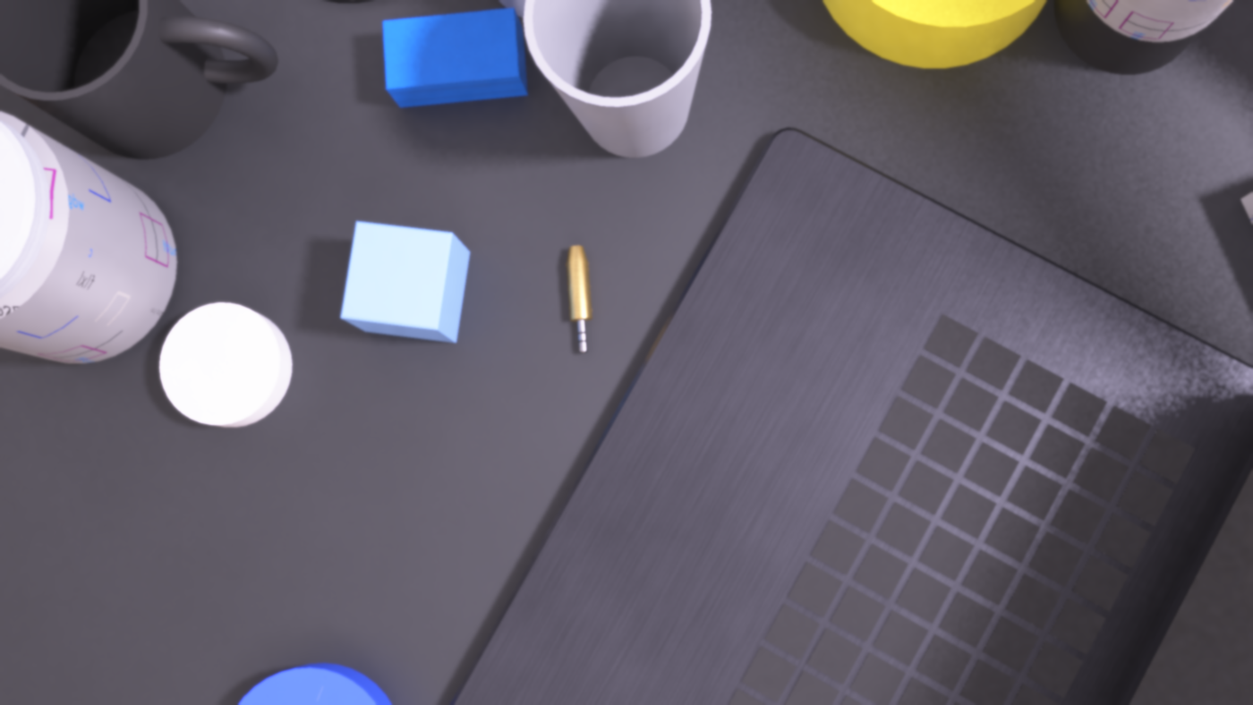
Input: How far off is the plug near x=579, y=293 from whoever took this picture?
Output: 22.1 in
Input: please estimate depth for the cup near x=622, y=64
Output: 22.8 in
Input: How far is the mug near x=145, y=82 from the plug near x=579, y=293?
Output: 7.5 in
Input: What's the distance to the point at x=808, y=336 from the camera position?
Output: 21.7 in
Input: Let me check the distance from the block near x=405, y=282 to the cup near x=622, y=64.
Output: 5.3 in
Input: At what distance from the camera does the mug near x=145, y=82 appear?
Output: 20.8 in
